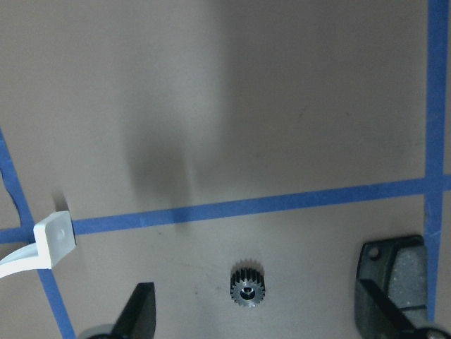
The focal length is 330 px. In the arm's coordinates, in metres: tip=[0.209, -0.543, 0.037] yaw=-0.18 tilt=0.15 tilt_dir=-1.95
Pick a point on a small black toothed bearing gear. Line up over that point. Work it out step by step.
Small black toothed bearing gear: at (246, 280)
Spot straight below the gripper: (249, 246)
Error right in the picture ~ -0.003 m
Error up in the picture ~ -0.018 m
Picture right, in the arm's axes = (cos(yaw), sin(yaw)) = (cos(-0.18), sin(-0.18)) = (0.984, -0.179)
Picture up, in the arm's axes = (-sin(yaw), cos(yaw)) = (0.179, 0.984)
Move = error right * picture right + error up * picture up = -0.003 * (0.984, -0.179) + (-0.018) * (0.179, 0.984) = (-0.006, -0.017) m
Goal = tip + move = (0.209, -0.543) + (-0.006, -0.017) = (0.203, -0.560) m
Length of the move = sqrt((-0.006)**2 + (-0.017)**2) = 0.018 m
Lined up already (within 0.02 m)? 0.018 < 0.02, so yes
